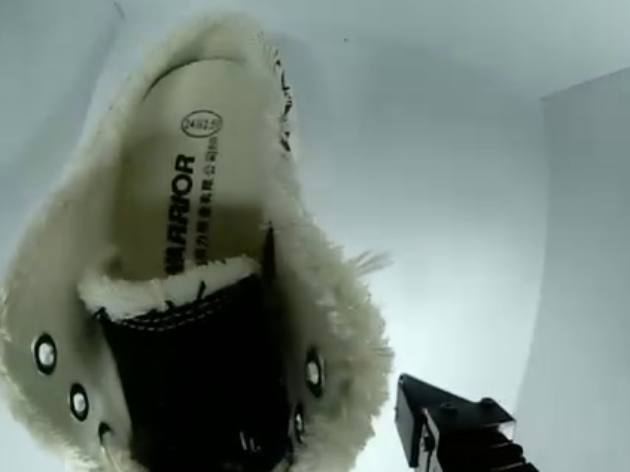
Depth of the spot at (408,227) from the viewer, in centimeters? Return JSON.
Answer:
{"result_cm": 15.1}
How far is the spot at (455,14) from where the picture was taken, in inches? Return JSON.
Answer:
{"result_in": 4.8}
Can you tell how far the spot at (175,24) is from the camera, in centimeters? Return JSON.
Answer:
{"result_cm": 12.7}
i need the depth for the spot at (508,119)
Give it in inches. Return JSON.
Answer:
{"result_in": 6.5}
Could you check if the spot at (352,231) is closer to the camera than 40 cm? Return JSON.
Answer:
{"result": true}
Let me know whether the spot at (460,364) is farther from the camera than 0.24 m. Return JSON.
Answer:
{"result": false}
